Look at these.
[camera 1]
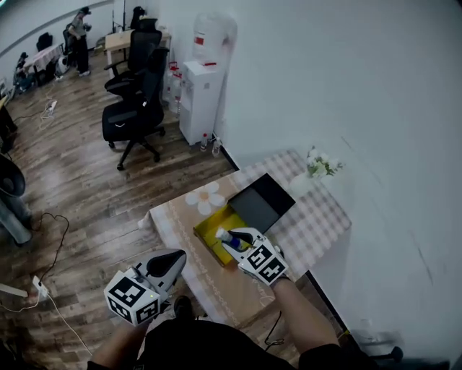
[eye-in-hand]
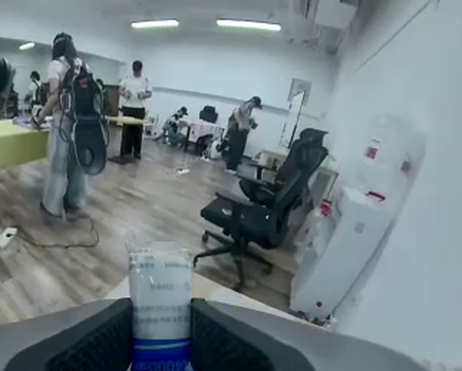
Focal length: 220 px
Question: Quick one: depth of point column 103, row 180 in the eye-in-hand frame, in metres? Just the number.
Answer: 2.46

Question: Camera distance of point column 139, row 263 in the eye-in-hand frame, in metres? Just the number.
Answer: 0.10

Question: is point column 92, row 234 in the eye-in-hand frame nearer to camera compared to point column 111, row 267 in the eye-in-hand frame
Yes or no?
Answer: no

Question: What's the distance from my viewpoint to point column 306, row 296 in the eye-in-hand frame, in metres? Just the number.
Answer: 1.40

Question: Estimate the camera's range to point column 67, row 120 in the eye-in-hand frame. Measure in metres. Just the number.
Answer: 1.34

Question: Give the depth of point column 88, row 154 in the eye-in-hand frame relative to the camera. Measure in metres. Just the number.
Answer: 1.46

